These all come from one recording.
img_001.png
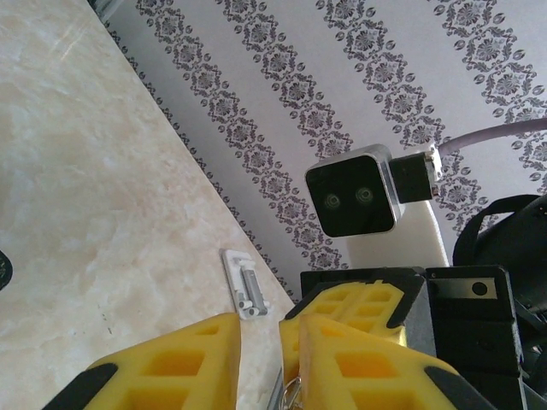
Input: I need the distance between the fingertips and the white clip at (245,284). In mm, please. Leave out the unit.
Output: 431
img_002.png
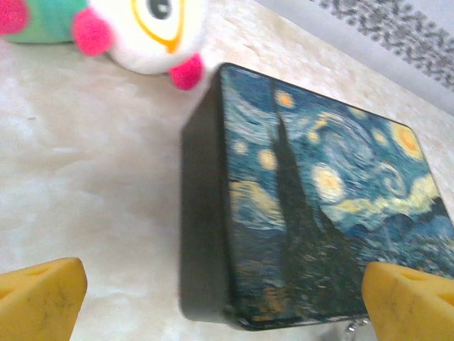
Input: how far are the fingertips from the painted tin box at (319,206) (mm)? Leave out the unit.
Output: 119
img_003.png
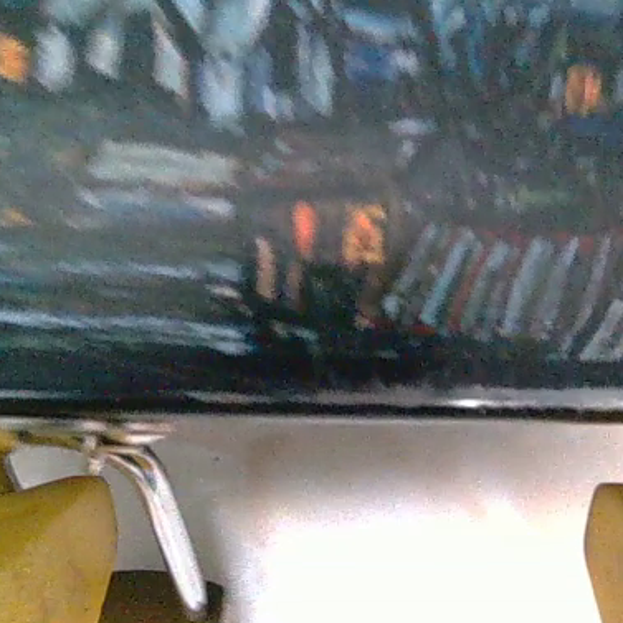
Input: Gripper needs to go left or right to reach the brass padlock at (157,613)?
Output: left
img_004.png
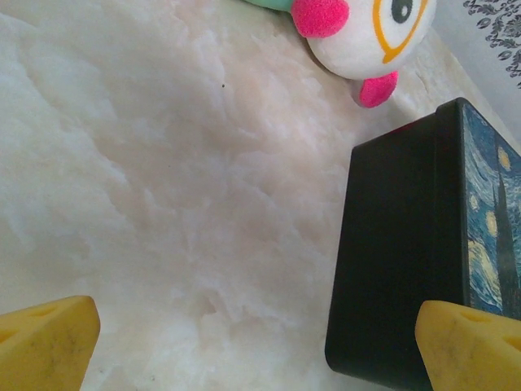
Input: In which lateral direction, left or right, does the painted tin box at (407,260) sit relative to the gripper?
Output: right
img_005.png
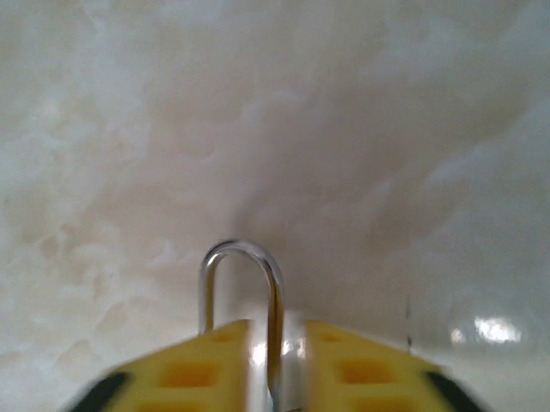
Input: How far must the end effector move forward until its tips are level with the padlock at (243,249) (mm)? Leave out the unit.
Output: 19
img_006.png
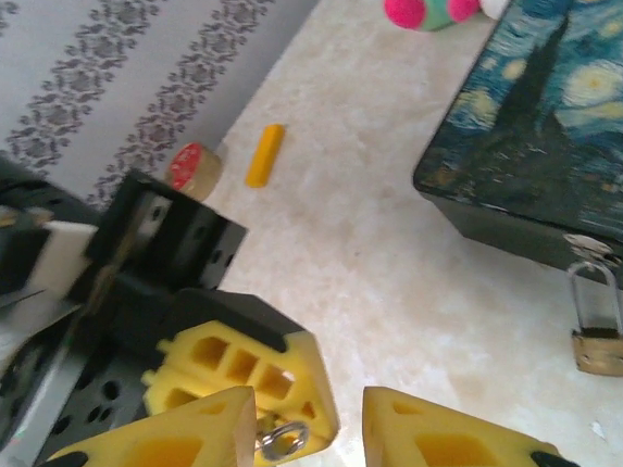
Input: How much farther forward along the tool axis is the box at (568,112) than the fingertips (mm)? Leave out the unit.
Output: 188
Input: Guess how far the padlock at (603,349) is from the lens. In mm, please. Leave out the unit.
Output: 244
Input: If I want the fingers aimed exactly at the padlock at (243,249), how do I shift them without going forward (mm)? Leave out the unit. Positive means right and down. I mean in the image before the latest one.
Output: [-10, -17]
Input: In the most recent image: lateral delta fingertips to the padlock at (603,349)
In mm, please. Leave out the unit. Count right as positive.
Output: 171
